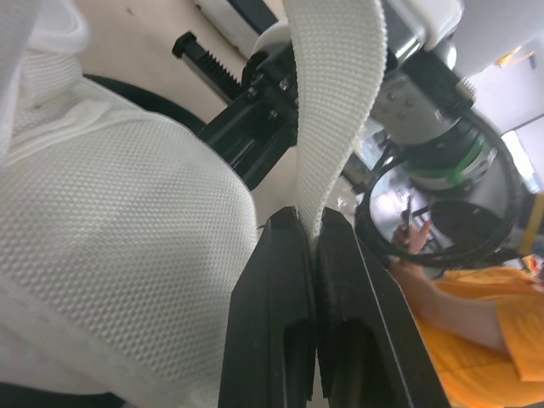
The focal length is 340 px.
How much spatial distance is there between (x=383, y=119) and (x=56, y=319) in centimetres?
17.4

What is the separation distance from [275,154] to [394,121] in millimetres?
75

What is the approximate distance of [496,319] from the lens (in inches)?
32.32

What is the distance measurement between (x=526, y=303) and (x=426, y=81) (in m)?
0.96

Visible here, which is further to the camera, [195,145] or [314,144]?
[195,145]

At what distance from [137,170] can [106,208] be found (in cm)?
1.9

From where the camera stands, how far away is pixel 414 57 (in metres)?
0.13

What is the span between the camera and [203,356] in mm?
77

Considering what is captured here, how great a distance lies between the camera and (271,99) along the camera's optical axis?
0.15 metres

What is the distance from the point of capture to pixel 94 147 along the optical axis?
0.09 meters

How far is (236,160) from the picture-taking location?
5.75 inches

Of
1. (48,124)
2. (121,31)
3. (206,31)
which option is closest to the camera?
(48,124)

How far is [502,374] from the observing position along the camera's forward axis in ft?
2.52

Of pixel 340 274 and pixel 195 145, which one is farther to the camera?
pixel 195 145

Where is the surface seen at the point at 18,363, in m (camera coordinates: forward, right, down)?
(0.072, -0.056, 0.035)

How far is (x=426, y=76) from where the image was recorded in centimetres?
13.3

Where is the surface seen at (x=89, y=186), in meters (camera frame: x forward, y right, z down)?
(0.080, -0.044, -0.004)

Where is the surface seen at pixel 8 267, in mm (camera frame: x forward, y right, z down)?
(65, -52, 13)

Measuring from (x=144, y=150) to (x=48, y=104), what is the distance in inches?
1.11

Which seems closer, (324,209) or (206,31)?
(324,209)

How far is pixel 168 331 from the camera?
0.249 ft

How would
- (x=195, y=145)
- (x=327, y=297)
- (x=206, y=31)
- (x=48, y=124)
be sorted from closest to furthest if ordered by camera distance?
(x=327, y=297), (x=48, y=124), (x=195, y=145), (x=206, y=31)

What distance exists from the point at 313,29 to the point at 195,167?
0.198ft
